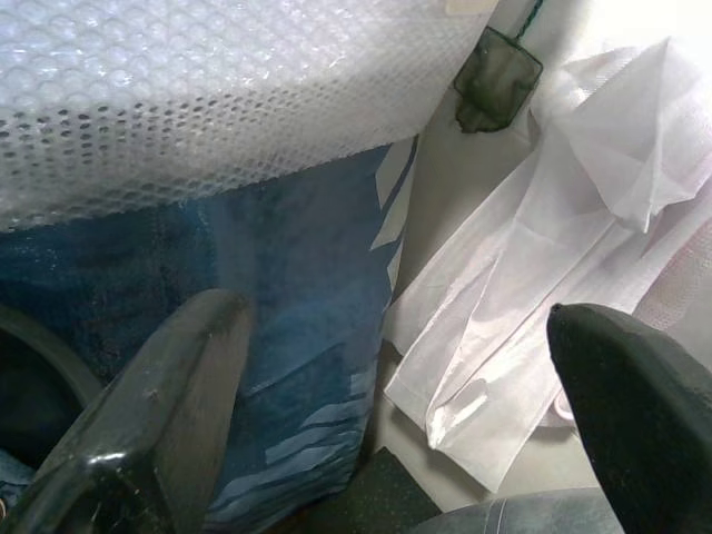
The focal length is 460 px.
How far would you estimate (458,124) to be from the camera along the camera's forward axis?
51.4cm

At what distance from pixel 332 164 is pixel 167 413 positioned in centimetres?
31.4

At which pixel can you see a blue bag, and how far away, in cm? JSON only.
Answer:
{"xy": [279, 335], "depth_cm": 43.7}

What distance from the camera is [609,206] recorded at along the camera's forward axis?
0.347 meters

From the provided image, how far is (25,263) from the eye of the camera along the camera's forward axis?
0.823 feet

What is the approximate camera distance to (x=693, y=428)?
6.0 cm

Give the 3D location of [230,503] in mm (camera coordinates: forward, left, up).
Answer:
(560, 160, -296)

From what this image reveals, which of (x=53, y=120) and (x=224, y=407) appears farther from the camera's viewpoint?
(x=53, y=120)

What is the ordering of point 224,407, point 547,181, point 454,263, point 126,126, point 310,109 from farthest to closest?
1. point 454,263
2. point 547,181
3. point 310,109
4. point 126,126
5. point 224,407

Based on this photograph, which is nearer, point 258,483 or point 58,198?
point 58,198

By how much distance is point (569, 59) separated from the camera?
408mm

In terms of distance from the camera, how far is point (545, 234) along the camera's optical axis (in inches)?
16.41

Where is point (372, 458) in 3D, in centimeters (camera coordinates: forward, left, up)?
(80.1, -2.3, -34.3)

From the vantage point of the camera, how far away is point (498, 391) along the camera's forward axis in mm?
493

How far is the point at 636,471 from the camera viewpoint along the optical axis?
72 millimetres

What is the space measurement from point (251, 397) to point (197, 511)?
40.6cm

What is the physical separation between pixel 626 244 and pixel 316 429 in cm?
42.3

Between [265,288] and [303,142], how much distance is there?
0.135 meters
